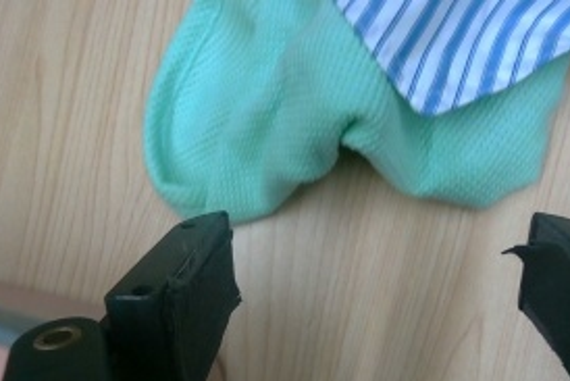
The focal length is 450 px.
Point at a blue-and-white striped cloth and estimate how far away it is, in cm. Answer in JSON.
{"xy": [456, 48], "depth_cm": 16.8}
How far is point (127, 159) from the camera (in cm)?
20.9
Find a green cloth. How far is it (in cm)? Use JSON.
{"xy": [273, 90], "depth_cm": 17.4}
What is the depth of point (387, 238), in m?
0.185
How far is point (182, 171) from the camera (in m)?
0.199
